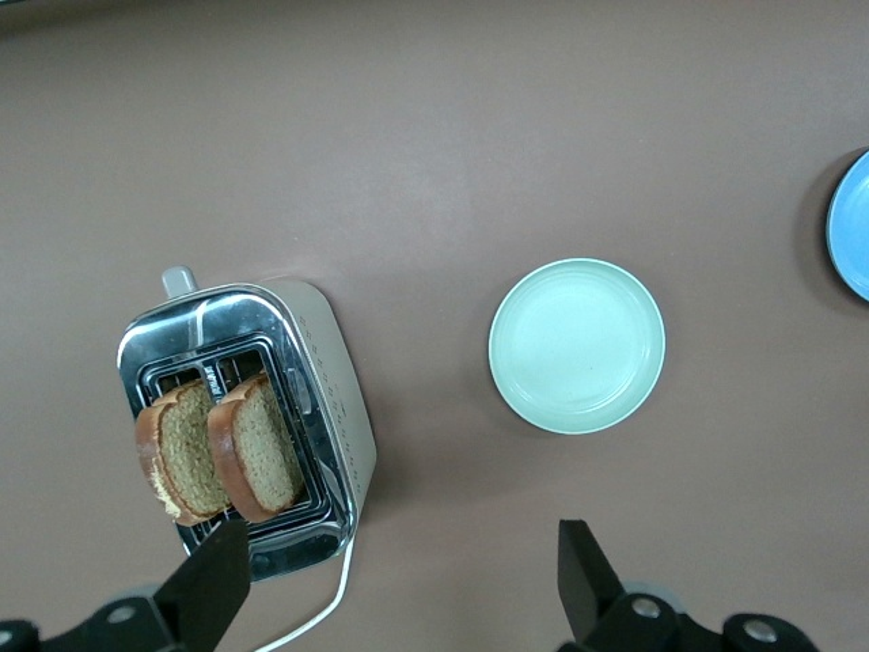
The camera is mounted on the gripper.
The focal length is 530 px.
Input: If pixels are streamed from the bottom row upward, does the toaster at pixel [224, 333] arrive after the bread slice at pixel [251, 447]?
Options: yes | no
Output: yes
Input: If you cut the picture in two and binned the half without the toaster at pixel [224, 333], which half, right or left, did you bin?
Options: left | right
Output: right
Input: If the screen darkens row by row starting at the bottom, which of the toaster at pixel [224, 333] or the bread slice at pixel [251, 447] goes dark first?
Options: the bread slice | the toaster
Output: the bread slice
Input: To keep the bread slice at pixel [251, 447] in view, which half of the photo should you cover, the right or left?
Options: left | right
Output: right
